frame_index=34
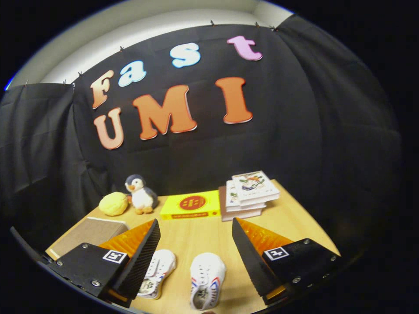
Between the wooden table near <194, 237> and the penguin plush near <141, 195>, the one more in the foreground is the wooden table.
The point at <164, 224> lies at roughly 19.6 inches from the camera.
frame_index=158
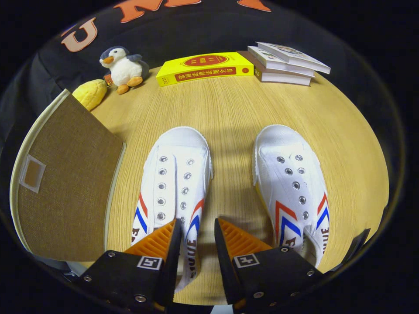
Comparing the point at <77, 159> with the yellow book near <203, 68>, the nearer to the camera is the point at <77, 159>.
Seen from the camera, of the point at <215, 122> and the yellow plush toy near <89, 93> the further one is the yellow plush toy near <89, 93>.
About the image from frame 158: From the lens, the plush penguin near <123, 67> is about 11.9 inches away.
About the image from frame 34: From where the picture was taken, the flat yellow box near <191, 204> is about 22.5 inches away.
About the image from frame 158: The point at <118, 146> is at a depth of 8.9 inches.
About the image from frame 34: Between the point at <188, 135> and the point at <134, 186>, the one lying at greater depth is the point at <188, 135>.
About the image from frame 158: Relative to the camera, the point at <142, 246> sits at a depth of 3.1 inches.
